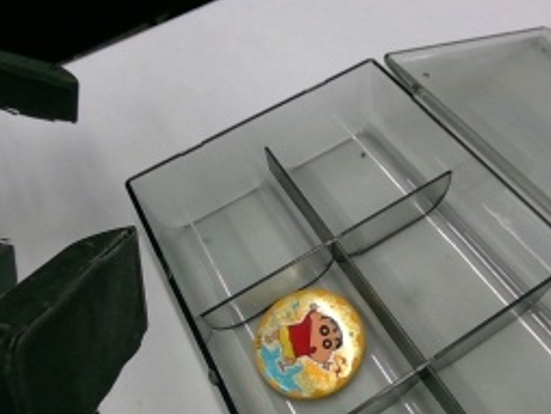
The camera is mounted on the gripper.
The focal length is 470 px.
- For a person standing where the camera is and facing the same way, which hand, right or left, is nearer to the box at pixel 406,217?
= right
- Which way should I slide the crop box to centre the box at pixel 406,217, right or left?
= right
